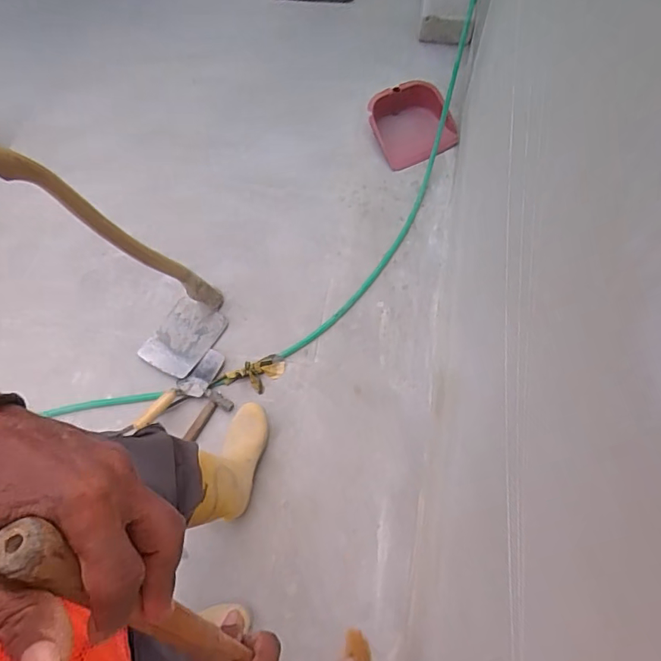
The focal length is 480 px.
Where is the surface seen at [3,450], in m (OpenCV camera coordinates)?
(-0.159, 0.058, 0.231)

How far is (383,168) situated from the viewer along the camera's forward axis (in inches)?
61.65

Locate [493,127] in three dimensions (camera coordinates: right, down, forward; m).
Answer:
(0.522, -0.649, 1.521)

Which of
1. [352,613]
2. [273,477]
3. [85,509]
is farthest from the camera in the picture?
[273,477]

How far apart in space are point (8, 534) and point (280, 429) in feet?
3.401

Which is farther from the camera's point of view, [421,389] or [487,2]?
[487,2]

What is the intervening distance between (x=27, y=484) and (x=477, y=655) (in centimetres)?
105.3

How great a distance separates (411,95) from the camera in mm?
1614

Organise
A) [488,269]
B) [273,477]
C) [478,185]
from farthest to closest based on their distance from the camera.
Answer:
[478,185], [488,269], [273,477]

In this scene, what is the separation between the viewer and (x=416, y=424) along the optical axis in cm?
121.2

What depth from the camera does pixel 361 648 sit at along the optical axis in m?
1.012

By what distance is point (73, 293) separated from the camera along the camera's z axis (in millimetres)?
1408

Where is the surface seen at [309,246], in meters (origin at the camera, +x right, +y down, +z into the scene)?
(-0.064, -0.263, 1.487)

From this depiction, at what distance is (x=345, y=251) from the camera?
1.457 m

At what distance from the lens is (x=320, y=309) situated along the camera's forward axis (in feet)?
4.454

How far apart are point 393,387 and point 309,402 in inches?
8.90

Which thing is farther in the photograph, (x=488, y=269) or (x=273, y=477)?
(x=488, y=269)

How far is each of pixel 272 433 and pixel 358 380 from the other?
0.874ft

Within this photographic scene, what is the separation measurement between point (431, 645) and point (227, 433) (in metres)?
0.651

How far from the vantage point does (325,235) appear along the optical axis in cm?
149.0

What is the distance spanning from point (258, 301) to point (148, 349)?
329 millimetres

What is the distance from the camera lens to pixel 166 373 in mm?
1277

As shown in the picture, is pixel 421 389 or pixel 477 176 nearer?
pixel 421 389
